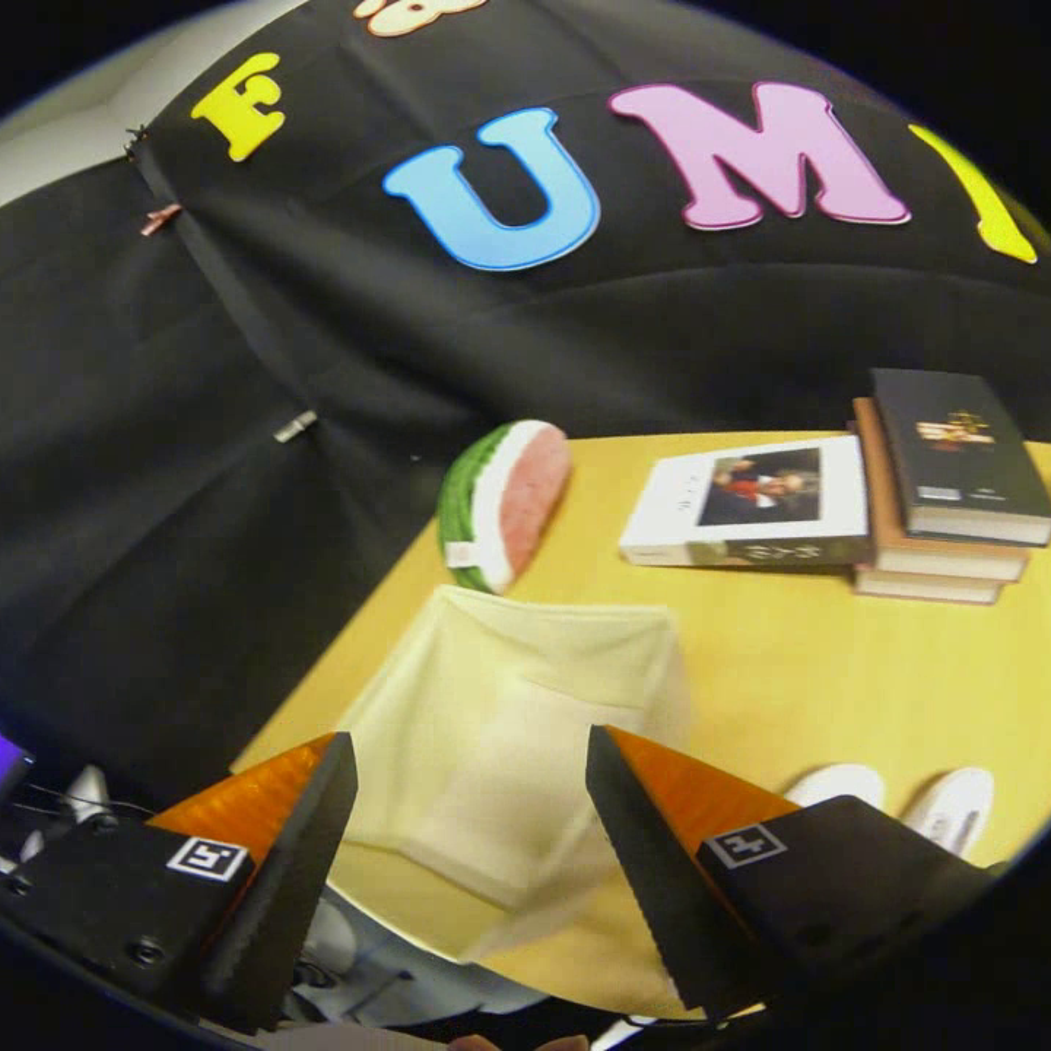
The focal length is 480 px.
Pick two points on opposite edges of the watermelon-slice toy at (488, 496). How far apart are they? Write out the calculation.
Physical size ~ 14.9 cm
Edge pixels: (445, 477), (546, 523)
Size in pixels = sqrt((546 - 445)**2 + (523 - 477)**2) = 111 px
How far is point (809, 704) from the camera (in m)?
0.30
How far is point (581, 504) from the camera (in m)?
0.67
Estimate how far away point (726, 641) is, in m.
0.40
